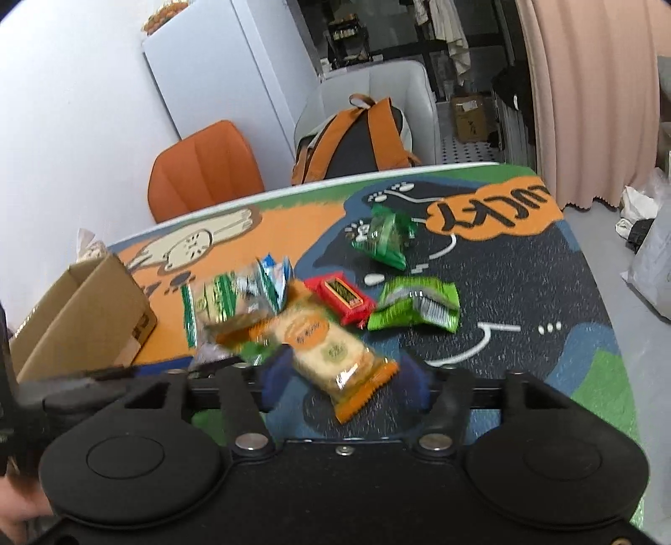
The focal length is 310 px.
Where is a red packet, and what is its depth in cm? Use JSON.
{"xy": [352, 305], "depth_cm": 22.2}
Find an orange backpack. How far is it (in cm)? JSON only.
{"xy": [360, 141], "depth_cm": 70.5}
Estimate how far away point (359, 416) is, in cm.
17.1
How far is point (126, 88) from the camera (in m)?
0.86
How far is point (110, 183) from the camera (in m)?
0.88
